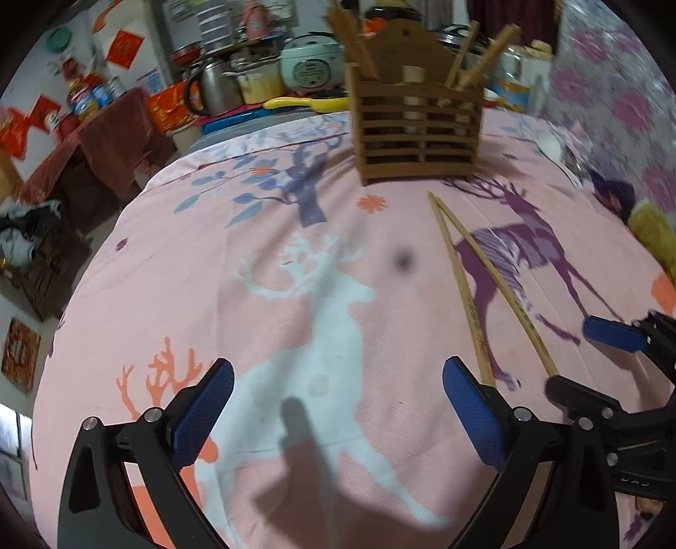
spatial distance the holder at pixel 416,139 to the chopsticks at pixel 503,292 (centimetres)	17.7
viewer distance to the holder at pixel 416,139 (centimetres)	23.4
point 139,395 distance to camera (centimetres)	13.5
